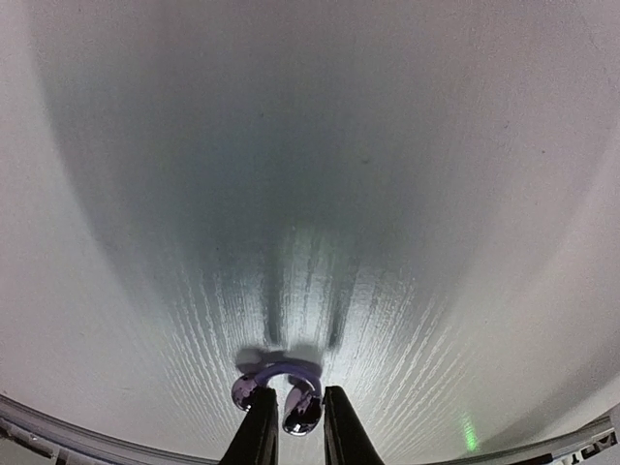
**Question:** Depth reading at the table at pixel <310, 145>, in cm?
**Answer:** In this image, the depth of the table at pixel <310, 145> is roughly 5.1 centimetres.

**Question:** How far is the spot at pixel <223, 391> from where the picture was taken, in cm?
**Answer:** The spot at pixel <223, 391> sits 11.6 centimetres from the camera.

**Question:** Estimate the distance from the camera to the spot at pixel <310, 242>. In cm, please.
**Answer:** In camera coordinates, the spot at pixel <310, 242> has a depth of 6.4 centimetres.

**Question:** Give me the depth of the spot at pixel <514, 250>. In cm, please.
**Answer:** Relative to the camera, the spot at pixel <514, 250> sits at a depth of 6.4 centimetres.

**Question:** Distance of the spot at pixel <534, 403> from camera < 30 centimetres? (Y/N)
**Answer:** Y.

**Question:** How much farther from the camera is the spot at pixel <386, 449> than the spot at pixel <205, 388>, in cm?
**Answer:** Taking the spot at pixel <205, 388> as the reference, the spot at pixel <386, 449> is farther away by 6.1 centimetres.

